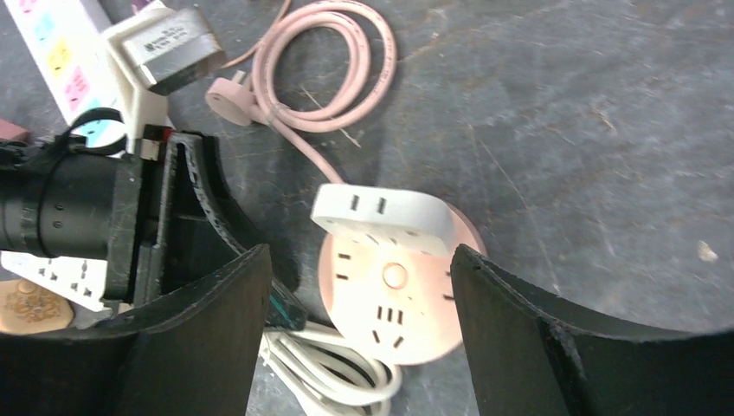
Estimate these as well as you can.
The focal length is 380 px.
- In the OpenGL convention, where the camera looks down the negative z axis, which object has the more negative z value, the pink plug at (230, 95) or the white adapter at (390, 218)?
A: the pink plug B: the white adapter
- A
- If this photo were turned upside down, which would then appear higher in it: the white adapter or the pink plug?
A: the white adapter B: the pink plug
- A
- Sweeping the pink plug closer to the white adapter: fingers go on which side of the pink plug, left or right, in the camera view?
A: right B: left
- B
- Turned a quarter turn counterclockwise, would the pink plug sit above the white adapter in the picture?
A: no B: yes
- A
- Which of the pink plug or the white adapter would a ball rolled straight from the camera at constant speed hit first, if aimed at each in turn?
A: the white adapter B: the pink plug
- A
